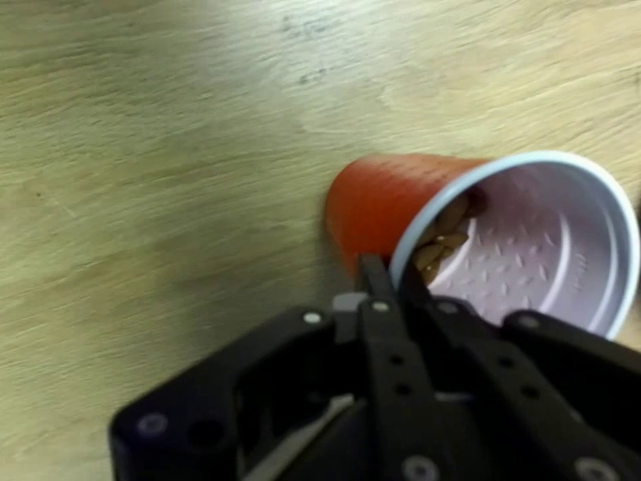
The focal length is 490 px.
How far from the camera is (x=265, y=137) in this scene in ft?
0.951

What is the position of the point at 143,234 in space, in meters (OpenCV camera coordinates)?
(-0.110, -0.004, 0.298)

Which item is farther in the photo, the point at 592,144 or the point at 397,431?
the point at 592,144

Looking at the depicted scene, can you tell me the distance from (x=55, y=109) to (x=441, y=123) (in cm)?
22.6

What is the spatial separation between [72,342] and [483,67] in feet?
1.015

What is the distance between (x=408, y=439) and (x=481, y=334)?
0.049 m

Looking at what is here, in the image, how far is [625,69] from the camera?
307mm

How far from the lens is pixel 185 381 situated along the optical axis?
0.095 meters

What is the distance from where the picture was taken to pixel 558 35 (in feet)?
0.969

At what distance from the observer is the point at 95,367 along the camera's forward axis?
0.321 meters

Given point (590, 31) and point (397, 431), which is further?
point (590, 31)

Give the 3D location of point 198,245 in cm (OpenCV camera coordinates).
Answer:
(-7.7, 0.3, 30.5)

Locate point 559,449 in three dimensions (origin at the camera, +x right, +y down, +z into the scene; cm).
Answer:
(3.5, 3.1, 7.5)

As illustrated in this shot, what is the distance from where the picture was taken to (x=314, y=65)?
28.1 cm

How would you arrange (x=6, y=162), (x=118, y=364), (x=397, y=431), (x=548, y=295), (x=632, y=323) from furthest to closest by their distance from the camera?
(x=632, y=323)
(x=118, y=364)
(x=6, y=162)
(x=548, y=295)
(x=397, y=431)

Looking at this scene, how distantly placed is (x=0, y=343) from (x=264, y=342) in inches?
11.09

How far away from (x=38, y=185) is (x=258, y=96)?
14.0 centimetres

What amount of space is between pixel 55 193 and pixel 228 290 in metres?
0.120

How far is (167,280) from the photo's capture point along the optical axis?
12.15 inches

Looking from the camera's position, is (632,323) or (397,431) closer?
(397,431)

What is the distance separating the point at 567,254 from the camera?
0.197 m

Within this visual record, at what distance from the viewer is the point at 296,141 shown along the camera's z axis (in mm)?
293

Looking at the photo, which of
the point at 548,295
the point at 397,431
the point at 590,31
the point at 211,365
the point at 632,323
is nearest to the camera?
the point at 397,431
